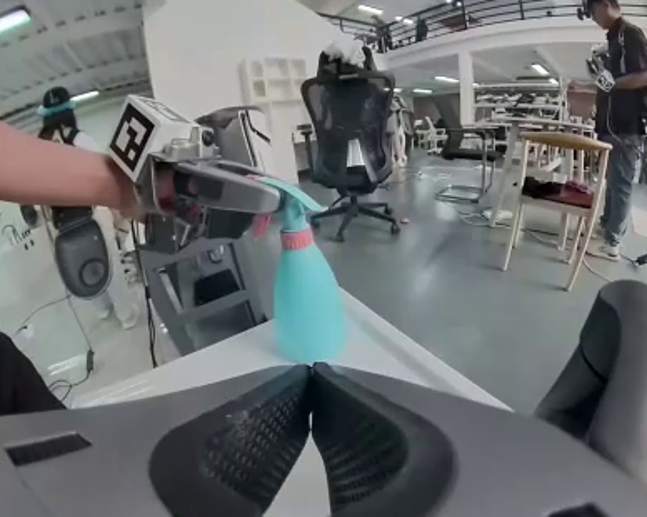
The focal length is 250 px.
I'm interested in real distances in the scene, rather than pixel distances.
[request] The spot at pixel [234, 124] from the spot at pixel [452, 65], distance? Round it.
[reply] 6.3 m
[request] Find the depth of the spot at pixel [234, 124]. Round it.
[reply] 2.2 m
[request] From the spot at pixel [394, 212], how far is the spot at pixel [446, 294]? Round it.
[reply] 1.2 m
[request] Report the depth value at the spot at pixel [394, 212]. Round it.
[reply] 2.2 m
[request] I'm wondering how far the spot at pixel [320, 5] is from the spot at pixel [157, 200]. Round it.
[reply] 9.1 m
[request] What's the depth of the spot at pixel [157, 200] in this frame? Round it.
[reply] 0.2 m
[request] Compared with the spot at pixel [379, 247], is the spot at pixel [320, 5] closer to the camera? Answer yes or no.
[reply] No
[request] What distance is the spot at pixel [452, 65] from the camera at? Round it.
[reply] 5.1 m
